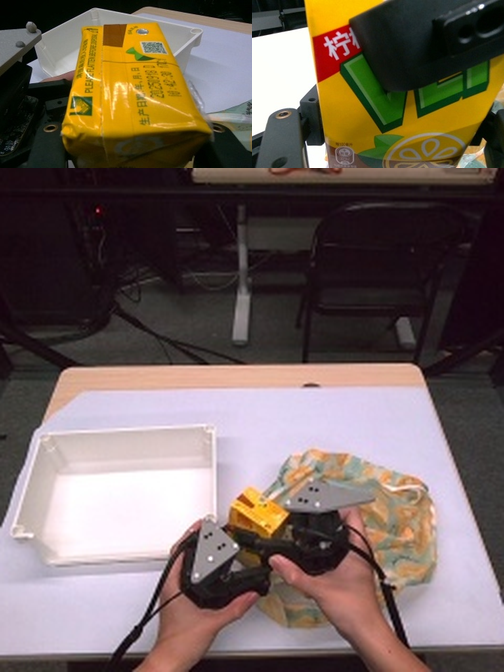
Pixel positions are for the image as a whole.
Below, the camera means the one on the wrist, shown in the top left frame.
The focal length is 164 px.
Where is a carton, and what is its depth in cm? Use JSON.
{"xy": [131, 93], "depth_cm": 6.3}
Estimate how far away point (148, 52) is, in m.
0.079
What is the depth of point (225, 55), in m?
0.322
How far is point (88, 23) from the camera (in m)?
0.440
